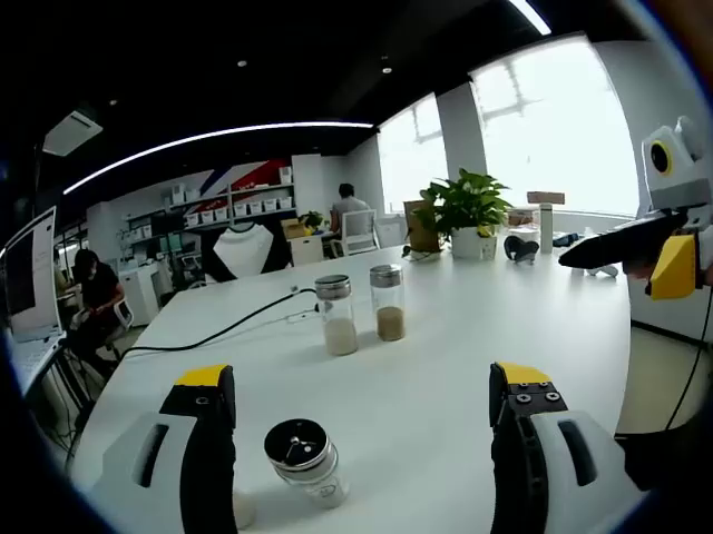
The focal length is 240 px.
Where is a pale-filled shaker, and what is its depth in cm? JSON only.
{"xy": [335, 316], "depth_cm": 34.3}
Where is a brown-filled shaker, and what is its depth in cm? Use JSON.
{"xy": [388, 302], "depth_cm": 37.5}
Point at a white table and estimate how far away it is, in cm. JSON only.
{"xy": [446, 367], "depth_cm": 29.4}
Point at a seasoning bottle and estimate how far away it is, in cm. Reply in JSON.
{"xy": [305, 461], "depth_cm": 9.8}
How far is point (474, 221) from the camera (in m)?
0.840
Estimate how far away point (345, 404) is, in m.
0.248
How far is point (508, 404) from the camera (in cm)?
6.0
